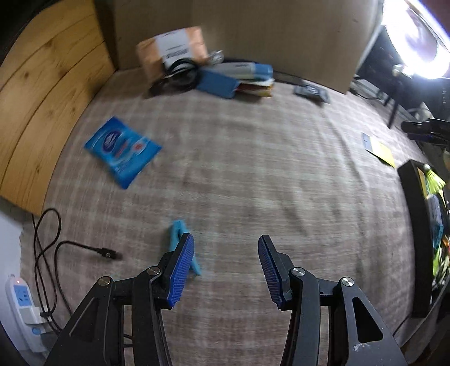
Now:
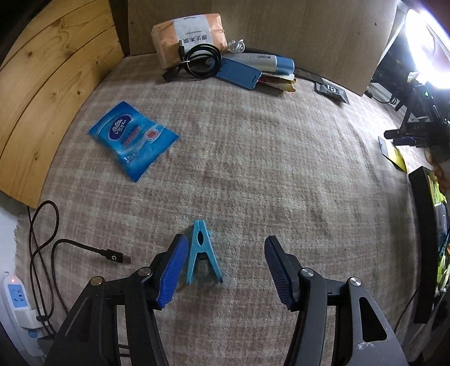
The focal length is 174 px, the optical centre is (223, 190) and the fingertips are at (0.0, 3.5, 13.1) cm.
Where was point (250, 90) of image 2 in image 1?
[228, 99]
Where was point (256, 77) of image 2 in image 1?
[234, 86]
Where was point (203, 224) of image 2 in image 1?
[183, 223]
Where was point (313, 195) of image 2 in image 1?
[287, 194]
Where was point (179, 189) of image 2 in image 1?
[163, 194]
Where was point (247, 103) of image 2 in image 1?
[224, 112]
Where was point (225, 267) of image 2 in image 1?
[202, 262]
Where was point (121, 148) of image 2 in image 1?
[113, 159]
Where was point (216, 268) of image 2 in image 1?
[195, 263]
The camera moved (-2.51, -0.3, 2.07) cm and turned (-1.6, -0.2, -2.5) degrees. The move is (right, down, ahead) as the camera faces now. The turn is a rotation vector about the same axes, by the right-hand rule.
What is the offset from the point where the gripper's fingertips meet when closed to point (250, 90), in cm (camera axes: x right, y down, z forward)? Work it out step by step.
Same point in image 1: (228, 99)
Lens distortion: too large to triangulate
Depth by eye: about 23.9 cm
Right of the camera: about 4.2 cm
Down from the camera: about -15.9 cm
Offset = (right, down, depth) - fingertips = (4.2, -15.9, 23.9) - (0.0, 3.5, 13.1) = (4.2, -19.4, 10.8) cm
Between the fingers? no
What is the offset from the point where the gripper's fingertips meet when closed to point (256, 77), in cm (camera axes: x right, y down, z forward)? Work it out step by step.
Same point in image 1: (234, 86)
Lens distortion: too large to triangulate
Depth by eye: about 22.5 cm
Right of the camera: about 5.1 cm
Down from the camera: about -17.6 cm
Offset = (right, down, depth) - fingertips = (5.1, -17.6, 22.5) - (0.0, 3.5, 13.1) = (5.1, -21.1, 9.4) cm
Between the fingers? no
